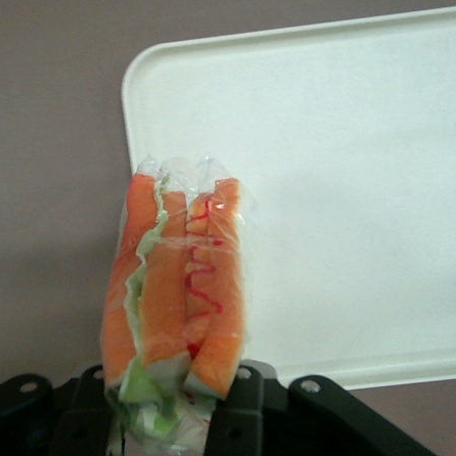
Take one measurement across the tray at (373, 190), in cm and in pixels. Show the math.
True span: about 27.4 cm
Opposite edges: (327, 24), (364, 388)
Span in the image = sqrt((364 - 327)^2 + (388 - 24)^2) = 366 px
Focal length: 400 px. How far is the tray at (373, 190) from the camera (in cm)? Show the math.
Distance = focal length * true span / span in the image = 400 * 27.4 / 366 = 29.9 cm
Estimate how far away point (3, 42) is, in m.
0.287
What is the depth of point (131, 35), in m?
0.285
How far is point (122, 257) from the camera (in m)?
0.134
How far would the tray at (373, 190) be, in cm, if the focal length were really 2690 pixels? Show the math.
Distance = focal length * true span / span in the image = 2690 * 27.4 / 366 = 201.4 cm
